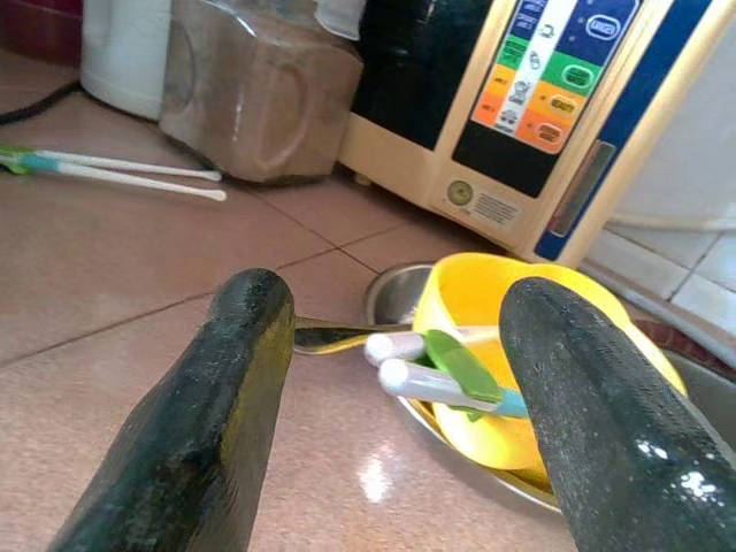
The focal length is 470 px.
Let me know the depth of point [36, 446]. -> It's roughly 5 inches from the lens.
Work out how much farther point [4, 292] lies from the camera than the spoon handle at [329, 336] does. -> 1 inch more distance.
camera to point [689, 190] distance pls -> 17 inches from the camera.
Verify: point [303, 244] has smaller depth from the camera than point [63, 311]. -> no
